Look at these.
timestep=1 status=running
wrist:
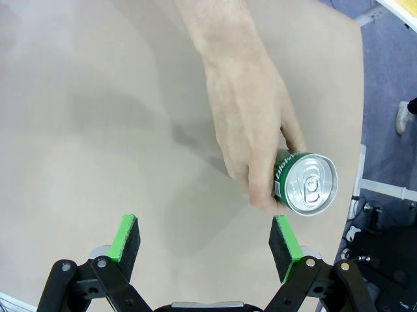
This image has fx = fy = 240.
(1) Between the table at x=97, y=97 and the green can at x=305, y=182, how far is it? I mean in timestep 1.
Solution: The distance separating the green can at x=305, y=182 and the table at x=97, y=97 is roughly 10.1 inches.
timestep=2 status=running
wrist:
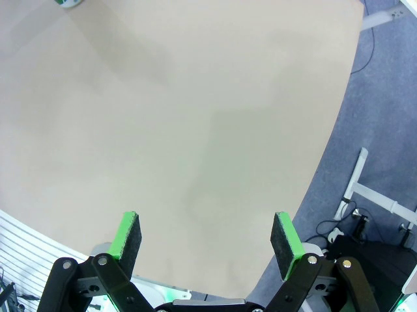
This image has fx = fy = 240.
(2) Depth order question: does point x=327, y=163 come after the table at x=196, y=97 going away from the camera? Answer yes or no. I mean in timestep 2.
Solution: yes
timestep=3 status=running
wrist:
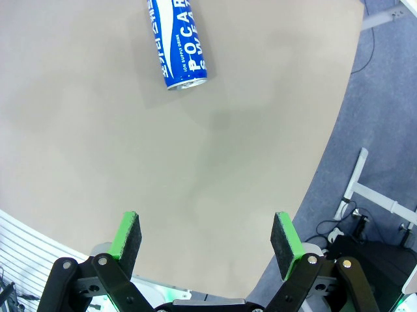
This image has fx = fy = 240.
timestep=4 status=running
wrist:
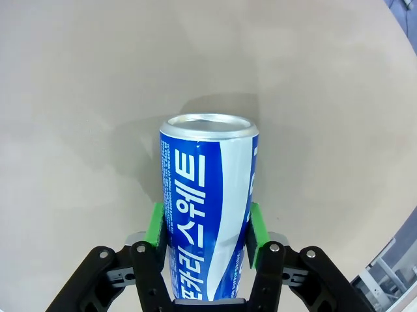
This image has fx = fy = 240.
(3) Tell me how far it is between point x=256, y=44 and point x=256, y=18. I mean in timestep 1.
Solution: The actual distance between point x=256, y=44 and point x=256, y=18 is close to 6.8 inches.
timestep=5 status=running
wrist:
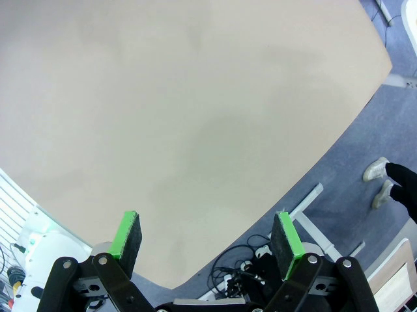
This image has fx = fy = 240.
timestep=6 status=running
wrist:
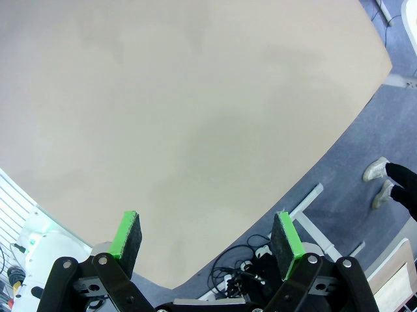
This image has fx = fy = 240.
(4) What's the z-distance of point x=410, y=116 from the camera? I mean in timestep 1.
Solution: The distance between the lens and point x=410, y=116 is 54.9 inches.
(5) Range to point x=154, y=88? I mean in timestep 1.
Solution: Point x=154, y=88 sits 11.1 inches from the camera.
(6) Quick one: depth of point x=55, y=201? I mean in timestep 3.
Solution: Seen from the camera, point x=55, y=201 lies at a depth of 12.5 inches.
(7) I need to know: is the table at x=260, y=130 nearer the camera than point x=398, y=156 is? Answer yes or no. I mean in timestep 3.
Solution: yes
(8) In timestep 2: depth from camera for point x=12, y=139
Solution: Point x=12, y=139 lies at roughly 11.4 inches from the camera.
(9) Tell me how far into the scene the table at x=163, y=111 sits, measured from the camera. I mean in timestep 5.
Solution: Seen from the camera, the table at x=163, y=111 lies at a depth of 11.3 inches.
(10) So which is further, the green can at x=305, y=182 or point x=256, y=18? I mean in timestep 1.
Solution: Between the green can at x=305, y=182 and point x=256, y=18, the object deeper in the scene is point x=256, y=18.
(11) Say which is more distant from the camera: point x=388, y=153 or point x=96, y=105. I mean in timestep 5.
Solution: Between point x=388, y=153 and point x=96, y=105, the greater distance from the camera belongs to point x=388, y=153.
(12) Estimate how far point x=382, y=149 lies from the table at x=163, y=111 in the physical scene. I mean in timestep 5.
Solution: A straight line from the table at x=163, y=111 to point x=382, y=149 would be 71.8 inches long.
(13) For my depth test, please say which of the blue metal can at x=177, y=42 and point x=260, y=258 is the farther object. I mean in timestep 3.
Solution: Looking at the blue metal can at x=177, y=42 and point x=260, y=258, the one further back is point x=260, y=258.
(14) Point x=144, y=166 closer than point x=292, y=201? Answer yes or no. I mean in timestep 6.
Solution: yes
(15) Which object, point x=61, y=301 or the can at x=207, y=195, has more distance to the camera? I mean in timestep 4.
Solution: Between point x=61, y=301 and the can at x=207, y=195, the more distant from the lens is the can at x=207, y=195.
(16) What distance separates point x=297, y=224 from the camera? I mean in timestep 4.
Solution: The z-distance from the camera to point x=297, y=224 is 7.5 inches.
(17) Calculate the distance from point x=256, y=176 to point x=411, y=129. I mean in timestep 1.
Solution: The straight-line distance between point x=256, y=176 and point x=411, y=129 is 81.3 inches.
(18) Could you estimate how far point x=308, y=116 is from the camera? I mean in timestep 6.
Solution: Point x=308, y=116 has a depth from the camera of 12.9 inches.
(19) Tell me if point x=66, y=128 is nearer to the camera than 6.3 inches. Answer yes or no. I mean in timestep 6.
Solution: no
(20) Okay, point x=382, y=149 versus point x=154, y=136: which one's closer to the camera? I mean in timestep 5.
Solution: Of the two, point x=382, y=149 and point x=154, y=136, the one nearest the camera is point x=154, y=136.
